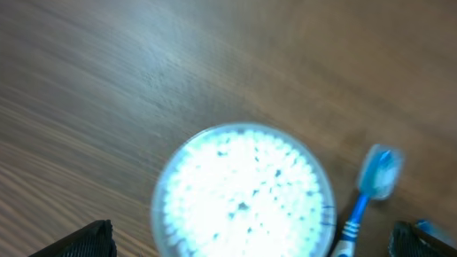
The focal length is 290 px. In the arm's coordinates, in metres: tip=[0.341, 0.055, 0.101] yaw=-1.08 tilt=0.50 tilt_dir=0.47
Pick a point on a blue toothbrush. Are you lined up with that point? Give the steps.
Blue toothbrush: pixel (379, 174)
Spot straight below the gripper: (250, 211)
Offset right in the image ≈ 0.087 m
Offset up in the image ≈ 0.012 m
Image right, in the arm's axes = (cos(yaw), sin(yaw)) = (cos(-1.08), sin(-1.08)) = (0.471, -0.882)
Image up, in the arm's axes = (-sin(yaw), cos(yaw)) = (0.882, 0.471)
Move = offset right × image right + offset up × image up = 0.087 × (0.471, -0.882) + 0.012 × (0.882, 0.471) = (0.052, -0.071) m
Goal = tip + move = (0.341, 0.055) + (0.052, -0.071) = (0.393, -0.016) m
Distance to move = √(0.052² + (-0.071)²) = 0.088 m
Lined up (within 0.02 m)? 0.088 ≥ 0.02, so no
